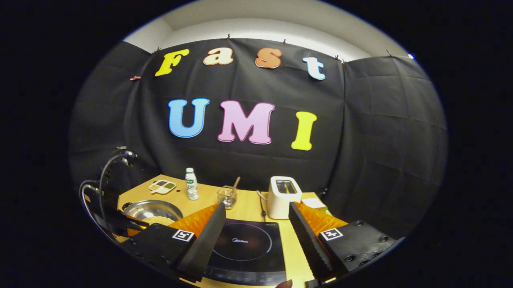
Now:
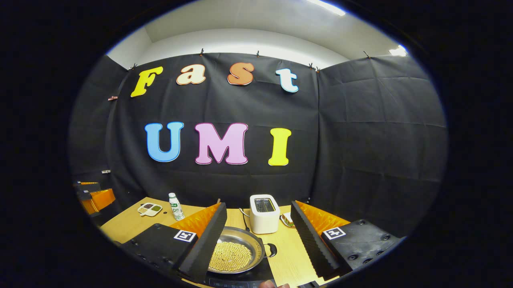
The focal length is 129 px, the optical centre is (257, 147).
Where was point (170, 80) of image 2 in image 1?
[197, 61]
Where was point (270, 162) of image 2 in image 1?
[293, 145]
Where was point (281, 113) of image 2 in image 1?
[308, 98]
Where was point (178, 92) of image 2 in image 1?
[205, 72]
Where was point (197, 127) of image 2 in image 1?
[223, 104]
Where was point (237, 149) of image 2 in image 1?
[261, 128]
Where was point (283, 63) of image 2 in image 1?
[310, 52]
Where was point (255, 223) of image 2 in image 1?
[273, 205]
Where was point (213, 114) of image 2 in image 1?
[240, 93]
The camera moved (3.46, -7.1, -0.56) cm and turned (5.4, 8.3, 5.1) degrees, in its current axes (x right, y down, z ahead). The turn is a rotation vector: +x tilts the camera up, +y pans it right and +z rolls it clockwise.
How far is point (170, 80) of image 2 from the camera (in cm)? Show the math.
Same point in image 1: (197, 61)
Lens distortion: too large to triangulate
Depth by eye ~ 71.6 cm
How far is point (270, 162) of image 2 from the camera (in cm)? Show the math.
Same point in image 1: (293, 145)
Lens distortion: small
With the camera's turn undone = (293, 145) rotated by (-5.4, -8.3, -5.1) degrees = (274, 155)
Disparity in y = 155 - 162 = -7 px, too small to triangulate
Depth by eye ~ 95.1 cm
